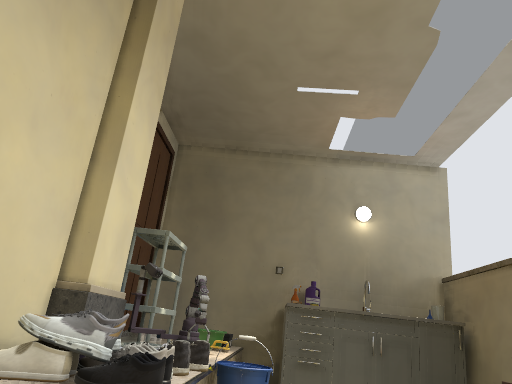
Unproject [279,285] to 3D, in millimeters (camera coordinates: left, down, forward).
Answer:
(-264, 1049, 4409)

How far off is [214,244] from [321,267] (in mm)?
1259

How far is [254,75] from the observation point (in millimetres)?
3484

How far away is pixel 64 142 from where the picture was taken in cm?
157.1

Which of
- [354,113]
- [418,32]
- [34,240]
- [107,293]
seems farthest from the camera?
[354,113]

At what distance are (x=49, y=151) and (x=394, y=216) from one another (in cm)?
399.1

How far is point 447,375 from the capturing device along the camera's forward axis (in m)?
3.537

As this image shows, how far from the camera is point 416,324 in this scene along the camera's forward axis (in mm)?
3681

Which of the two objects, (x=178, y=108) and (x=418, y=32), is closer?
(x=418, y=32)

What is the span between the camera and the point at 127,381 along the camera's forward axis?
1060 millimetres

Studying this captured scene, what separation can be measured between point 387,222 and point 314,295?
1.255m

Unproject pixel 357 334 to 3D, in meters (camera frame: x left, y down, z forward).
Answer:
(-0.948, 1.331, 3.669)

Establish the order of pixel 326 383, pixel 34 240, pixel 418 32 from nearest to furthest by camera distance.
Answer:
1. pixel 34 240
2. pixel 418 32
3. pixel 326 383

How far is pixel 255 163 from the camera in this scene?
16.119 feet

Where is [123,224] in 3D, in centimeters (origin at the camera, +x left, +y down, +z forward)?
(65.2, 16.0, 193.3)

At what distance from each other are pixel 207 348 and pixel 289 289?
2725 mm

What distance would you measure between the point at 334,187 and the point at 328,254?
2.708 feet

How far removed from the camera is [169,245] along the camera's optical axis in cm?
270.7

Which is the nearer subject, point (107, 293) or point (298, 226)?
point (107, 293)

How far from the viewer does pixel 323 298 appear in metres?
4.347

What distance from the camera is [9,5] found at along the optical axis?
1.204 m

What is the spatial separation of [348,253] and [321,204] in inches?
25.69

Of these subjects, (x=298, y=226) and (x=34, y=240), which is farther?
(x=298, y=226)
